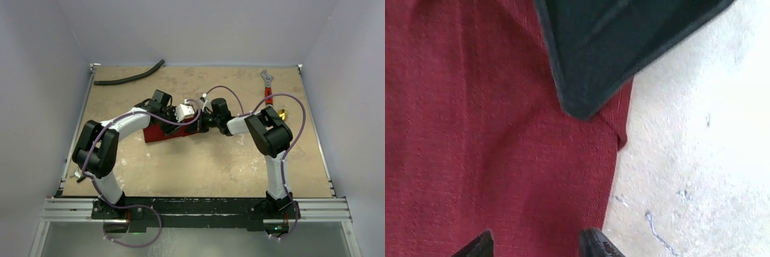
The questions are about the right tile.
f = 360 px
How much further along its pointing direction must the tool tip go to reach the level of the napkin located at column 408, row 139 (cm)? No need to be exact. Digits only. 5
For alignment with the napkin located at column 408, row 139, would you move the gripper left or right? left
